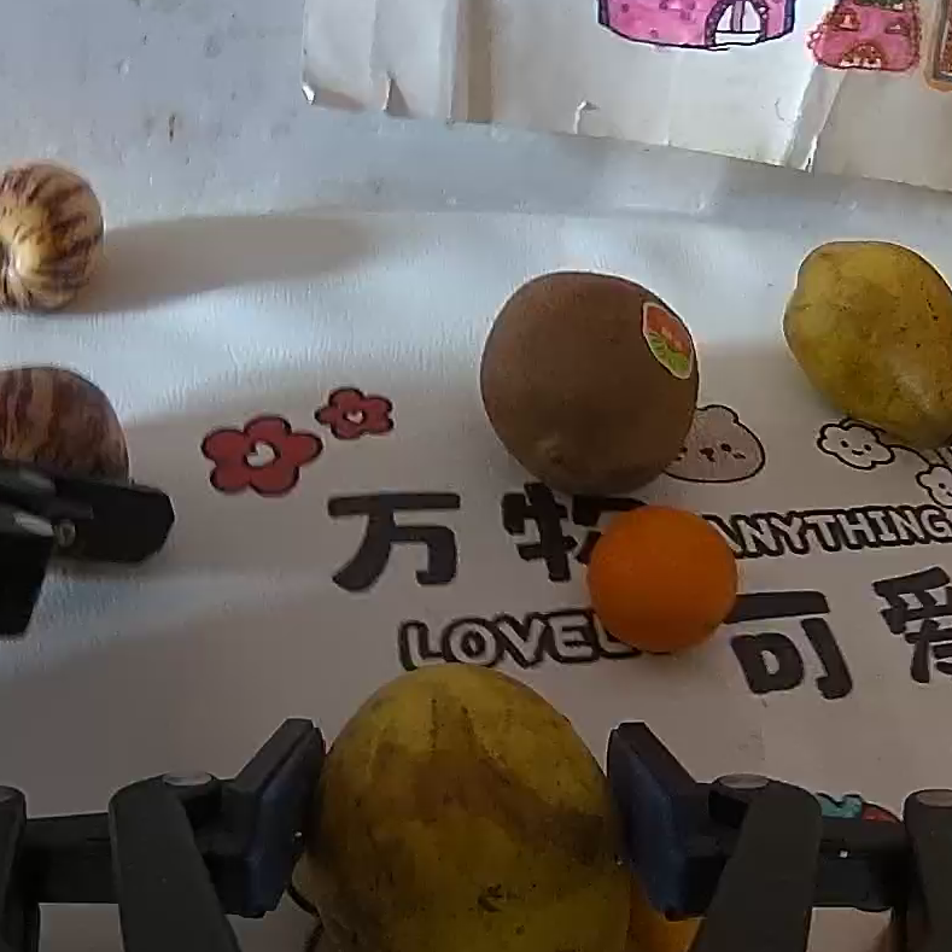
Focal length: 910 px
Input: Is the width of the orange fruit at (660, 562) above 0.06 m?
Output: Nope.
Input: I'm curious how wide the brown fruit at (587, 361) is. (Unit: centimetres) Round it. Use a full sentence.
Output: To fit around the brown fruit at (587, 361), the fingers should spread 5 cm.
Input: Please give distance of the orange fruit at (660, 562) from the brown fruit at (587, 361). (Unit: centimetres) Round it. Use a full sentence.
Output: The vector from the orange fruit at (660, 562) to the brown fruit at (587, 361) has a length of 5 cm.
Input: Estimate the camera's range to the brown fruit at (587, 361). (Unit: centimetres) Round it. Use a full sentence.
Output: The depth of the brown fruit at (587, 361) is 21 cm.
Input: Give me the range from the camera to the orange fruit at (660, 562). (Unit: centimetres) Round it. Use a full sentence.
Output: The orange fruit at (660, 562) appears at a camera distance of 19 cm.
